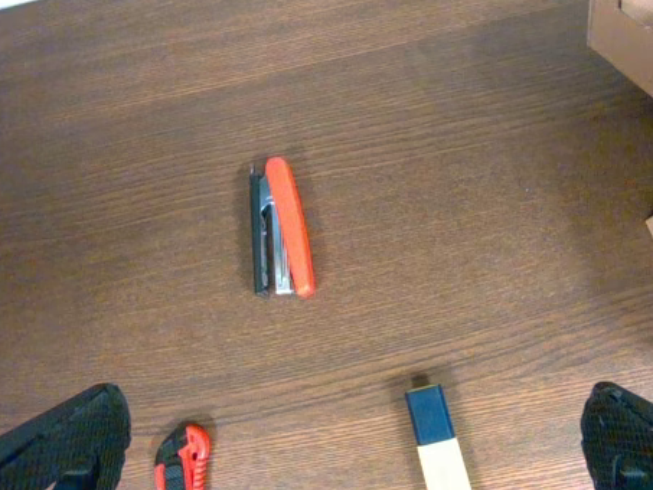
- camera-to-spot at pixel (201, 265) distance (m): 0.366
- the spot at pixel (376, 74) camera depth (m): 0.380
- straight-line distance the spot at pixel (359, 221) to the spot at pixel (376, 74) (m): 0.127
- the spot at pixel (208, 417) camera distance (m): 0.335
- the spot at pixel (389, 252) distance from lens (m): 0.340
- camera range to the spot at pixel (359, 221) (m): 0.351
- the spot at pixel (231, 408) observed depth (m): 0.334
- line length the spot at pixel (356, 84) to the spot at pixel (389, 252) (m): 0.145
